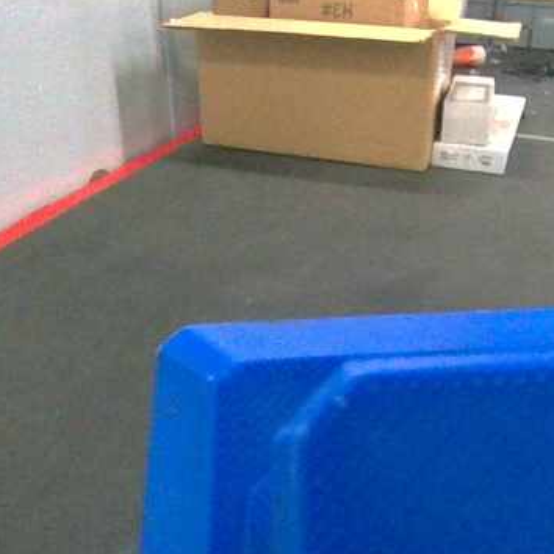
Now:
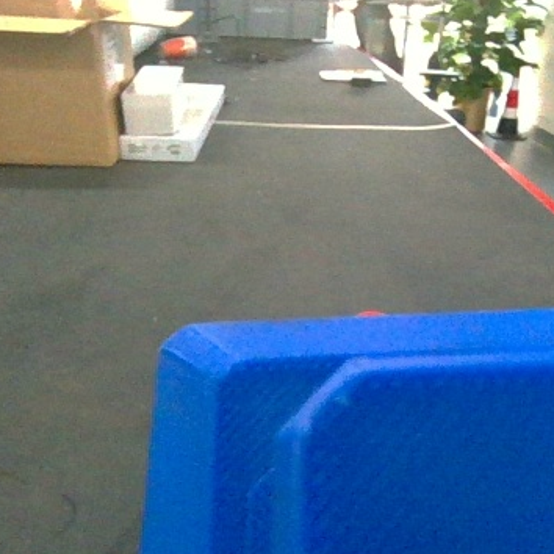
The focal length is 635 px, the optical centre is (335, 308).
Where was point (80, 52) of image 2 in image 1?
[417, 60]
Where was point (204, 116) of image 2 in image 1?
[511, 128]
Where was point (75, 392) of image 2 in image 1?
hidden
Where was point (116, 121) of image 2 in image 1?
[434, 128]
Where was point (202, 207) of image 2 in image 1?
[519, 222]
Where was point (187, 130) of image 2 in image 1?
[497, 142]
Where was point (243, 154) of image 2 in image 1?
[551, 170]
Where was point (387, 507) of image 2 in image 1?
on the gripper
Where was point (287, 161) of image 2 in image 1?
out of view
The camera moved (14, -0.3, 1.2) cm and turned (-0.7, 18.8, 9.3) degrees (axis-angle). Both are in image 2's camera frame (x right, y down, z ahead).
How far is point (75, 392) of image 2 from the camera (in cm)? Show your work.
Match in image 1: hidden, so can't triangulate
Depth by eye ~ 56.7 cm
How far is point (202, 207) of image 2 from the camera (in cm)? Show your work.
Match in image 1: (519, 222)
Lens distortion: small
With the camera's turn undone = (519, 222) rotated by (0.7, -18.8, -9.3) degrees = (290, 206)
Parallax in x = 290 - 202 = 88 px
Pixels from centre = 290 - 335 = -45 px
Depth = (focal length * move right - pixels from centre * move ahead) / parallax = (635 * 14 - (-45) * 1.2) / 88 = (8890 - (-54)) / 88 = 8944 / 88 = 101.6 cm
